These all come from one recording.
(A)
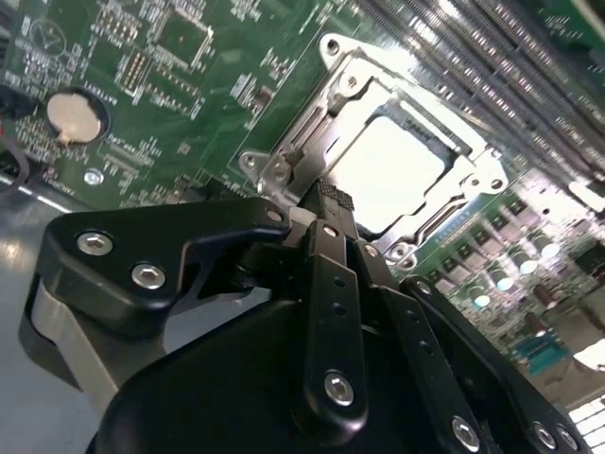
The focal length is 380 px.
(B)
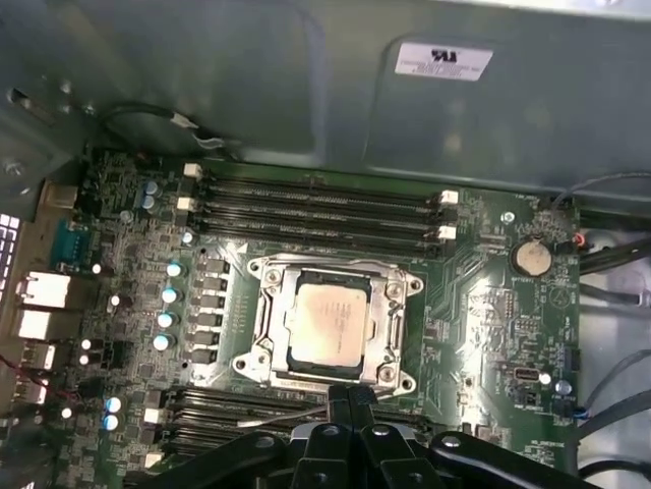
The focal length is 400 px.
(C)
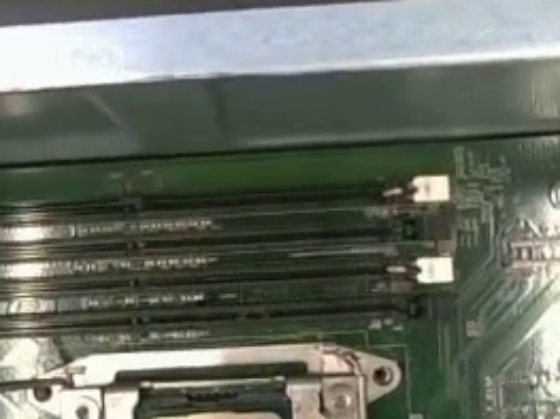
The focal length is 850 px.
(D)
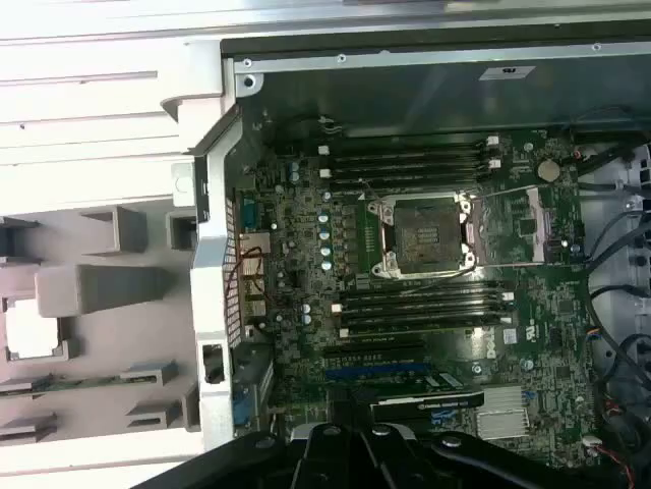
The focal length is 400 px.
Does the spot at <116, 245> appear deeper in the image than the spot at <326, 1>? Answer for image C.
yes
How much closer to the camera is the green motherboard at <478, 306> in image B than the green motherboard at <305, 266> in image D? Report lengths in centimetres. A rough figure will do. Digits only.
12
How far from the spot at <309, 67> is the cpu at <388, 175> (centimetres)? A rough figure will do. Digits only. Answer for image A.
5
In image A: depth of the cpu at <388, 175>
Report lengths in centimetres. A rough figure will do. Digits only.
16
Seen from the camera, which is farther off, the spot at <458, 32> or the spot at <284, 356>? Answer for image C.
spot at <284, 356>
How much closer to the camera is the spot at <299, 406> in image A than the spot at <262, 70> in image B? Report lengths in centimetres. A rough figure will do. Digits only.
10
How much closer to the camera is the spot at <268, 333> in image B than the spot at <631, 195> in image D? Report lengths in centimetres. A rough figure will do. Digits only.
15
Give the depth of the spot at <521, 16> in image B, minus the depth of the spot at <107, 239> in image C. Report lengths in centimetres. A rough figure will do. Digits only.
-13
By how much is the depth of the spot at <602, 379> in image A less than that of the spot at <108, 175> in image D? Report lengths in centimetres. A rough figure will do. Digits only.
17
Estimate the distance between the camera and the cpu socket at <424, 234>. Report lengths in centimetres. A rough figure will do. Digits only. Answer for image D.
36
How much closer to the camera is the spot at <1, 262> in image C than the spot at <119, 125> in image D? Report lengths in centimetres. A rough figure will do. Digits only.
14
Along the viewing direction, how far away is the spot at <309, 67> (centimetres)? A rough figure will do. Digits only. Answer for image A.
14
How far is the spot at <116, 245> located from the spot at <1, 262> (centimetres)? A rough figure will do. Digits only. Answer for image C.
3
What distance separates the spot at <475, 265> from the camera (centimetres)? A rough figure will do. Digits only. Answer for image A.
19
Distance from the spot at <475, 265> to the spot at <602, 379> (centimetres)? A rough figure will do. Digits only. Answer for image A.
10
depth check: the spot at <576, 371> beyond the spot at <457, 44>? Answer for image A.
yes
